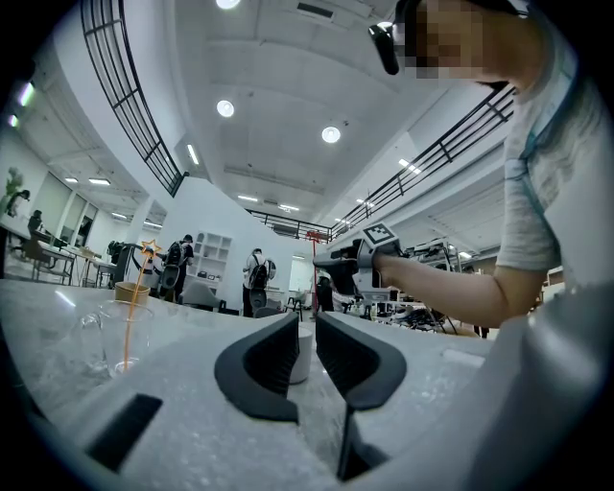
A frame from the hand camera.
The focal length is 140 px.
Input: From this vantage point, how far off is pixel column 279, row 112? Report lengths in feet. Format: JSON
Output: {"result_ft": 12.1}
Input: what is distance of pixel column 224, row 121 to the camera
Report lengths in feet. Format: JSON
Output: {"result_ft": 12.5}
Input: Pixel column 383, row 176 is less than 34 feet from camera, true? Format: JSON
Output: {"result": true}
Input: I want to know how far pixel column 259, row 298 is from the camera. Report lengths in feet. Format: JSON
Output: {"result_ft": 8.1}
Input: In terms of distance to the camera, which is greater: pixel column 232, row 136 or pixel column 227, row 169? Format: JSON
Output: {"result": "pixel column 227, row 169"}
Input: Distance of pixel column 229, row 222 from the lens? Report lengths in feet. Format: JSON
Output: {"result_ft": 12.1}
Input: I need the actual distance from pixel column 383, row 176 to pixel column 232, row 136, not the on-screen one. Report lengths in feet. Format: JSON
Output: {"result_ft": 20.2}
